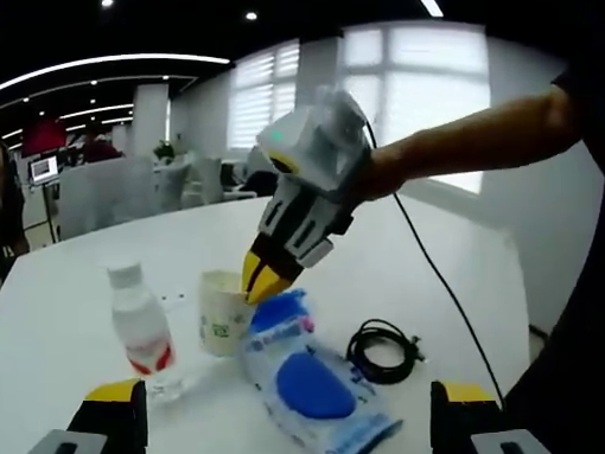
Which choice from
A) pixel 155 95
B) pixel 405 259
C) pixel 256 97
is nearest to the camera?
pixel 405 259

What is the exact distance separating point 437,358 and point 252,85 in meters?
4.625

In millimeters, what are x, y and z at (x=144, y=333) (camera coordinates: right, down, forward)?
(-142, 90, 177)

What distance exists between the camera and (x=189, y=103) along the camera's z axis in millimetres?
5577

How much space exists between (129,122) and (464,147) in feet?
21.038

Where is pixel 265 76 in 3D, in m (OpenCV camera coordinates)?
(-0.602, -2.549, 3.654)

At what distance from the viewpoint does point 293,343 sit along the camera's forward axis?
1.077ft

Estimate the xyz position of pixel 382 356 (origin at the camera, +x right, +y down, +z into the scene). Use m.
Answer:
(0.121, 0.188, 0.326)

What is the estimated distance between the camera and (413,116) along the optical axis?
2.219 m

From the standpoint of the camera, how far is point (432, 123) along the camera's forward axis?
6.856ft

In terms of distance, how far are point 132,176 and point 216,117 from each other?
4.502 meters

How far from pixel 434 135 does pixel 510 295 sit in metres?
0.603

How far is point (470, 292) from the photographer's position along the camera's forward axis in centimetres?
51.7

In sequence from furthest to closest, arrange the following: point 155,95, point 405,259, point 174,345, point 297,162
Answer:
point 155,95
point 405,259
point 174,345
point 297,162

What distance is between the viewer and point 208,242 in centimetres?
67.4

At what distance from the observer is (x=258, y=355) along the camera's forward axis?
0.984 feet

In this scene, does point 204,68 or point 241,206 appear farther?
point 204,68

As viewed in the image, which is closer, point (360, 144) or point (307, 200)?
point (360, 144)

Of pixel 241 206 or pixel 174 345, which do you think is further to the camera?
pixel 241 206

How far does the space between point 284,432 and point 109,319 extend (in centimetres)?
35.6

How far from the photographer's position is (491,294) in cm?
51.0

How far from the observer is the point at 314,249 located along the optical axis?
21.7cm

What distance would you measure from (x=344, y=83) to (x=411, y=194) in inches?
61.98
